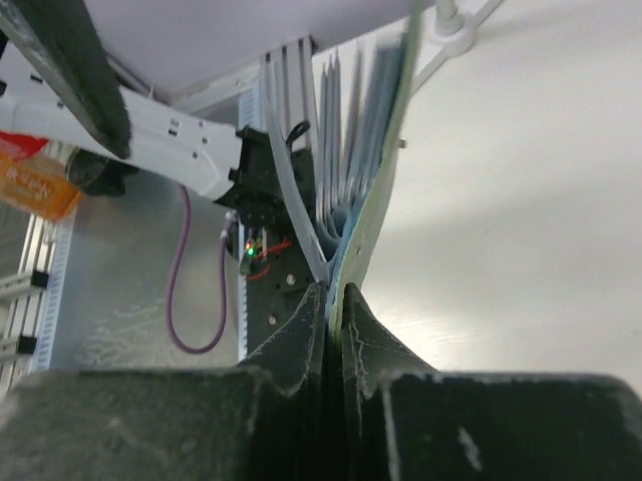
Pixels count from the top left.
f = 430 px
the point at <50, 99> z distance from camera: 0.337 m
the point at <219, 345> z distance from camera: 0.545 m
the point at <529, 18> z distance from camera: 0.523 m
the point at <403, 271> z distance from camera: 0.479 m
the point at <121, 256> z distance from camera: 0.681 m
the point at <255, 258> z distance from camera: 0.552 m
the point at <130, 302> z distance from camera: 0.638 m
